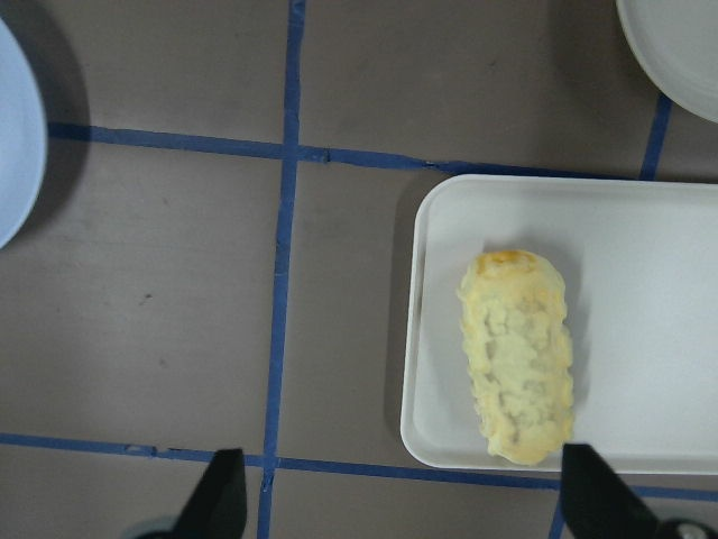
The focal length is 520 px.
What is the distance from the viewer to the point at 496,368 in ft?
1.107

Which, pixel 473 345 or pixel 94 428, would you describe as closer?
pixel 473 345

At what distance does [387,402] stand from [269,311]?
0.112 meters

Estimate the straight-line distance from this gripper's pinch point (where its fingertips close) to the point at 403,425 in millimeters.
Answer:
232

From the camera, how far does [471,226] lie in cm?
35.3

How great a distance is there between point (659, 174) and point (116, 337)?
1.289ft

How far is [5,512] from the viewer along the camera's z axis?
16.60 inches

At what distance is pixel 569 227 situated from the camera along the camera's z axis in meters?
0.353

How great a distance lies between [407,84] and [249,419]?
0.266 meters

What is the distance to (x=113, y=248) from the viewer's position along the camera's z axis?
1.182 ft

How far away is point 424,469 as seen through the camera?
40.8 centimetres

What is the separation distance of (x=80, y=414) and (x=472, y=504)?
0.313 metres

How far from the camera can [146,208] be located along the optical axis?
352mm

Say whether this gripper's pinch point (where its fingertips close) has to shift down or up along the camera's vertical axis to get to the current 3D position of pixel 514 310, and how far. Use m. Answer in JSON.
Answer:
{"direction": "up", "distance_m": 0.032}

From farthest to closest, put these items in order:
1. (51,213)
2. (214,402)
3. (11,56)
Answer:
(214,402) > (51,213) > (11,56)

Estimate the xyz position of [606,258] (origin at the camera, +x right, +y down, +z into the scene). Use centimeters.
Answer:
(16.8, -0.7, 35.9)

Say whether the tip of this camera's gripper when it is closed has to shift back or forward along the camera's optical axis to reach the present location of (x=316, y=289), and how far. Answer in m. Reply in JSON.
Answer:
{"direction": "forward", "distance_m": 0.208}

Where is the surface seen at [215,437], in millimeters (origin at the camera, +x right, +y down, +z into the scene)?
(-112, 129, 401)

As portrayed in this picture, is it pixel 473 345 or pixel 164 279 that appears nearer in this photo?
pixel 473 345

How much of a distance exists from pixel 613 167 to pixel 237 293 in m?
0.268

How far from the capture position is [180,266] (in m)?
0.363

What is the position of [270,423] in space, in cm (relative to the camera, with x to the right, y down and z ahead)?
(-6.9, 11.8, 39.8)

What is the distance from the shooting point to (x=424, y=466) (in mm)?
408

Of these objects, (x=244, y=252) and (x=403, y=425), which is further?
(x=403, y=425)

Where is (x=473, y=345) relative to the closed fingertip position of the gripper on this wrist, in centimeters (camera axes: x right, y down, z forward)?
(6.1, -0.8, 17.9)

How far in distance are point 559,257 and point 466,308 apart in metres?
0.078

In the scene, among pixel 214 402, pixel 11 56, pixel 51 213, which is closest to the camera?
pixel 11 56
